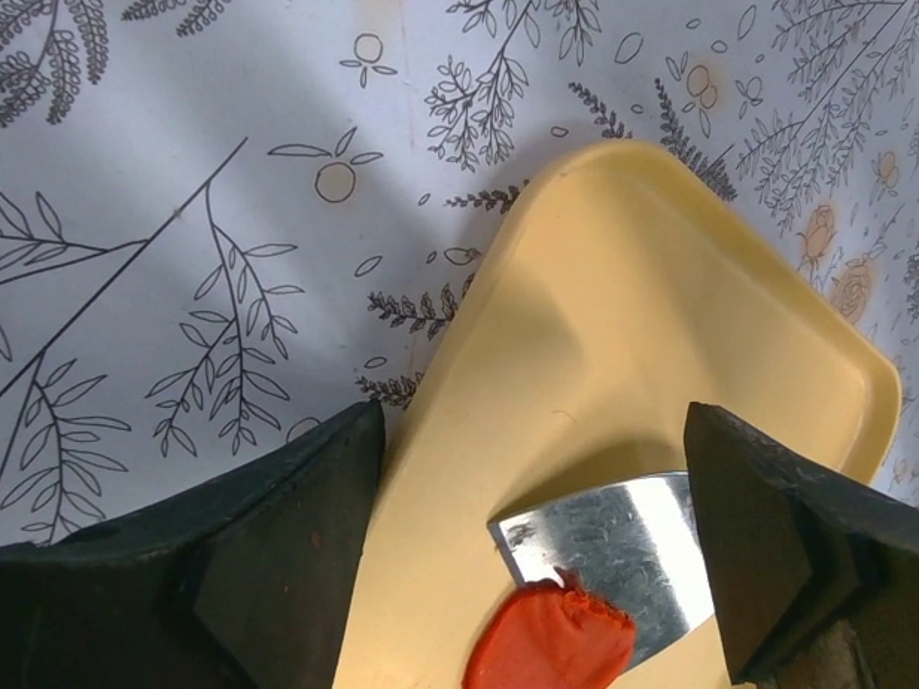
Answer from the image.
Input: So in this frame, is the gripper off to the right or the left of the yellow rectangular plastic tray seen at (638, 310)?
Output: left
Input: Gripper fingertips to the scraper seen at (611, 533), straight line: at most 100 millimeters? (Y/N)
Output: Y
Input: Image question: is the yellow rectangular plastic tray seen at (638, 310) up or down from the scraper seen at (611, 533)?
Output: up
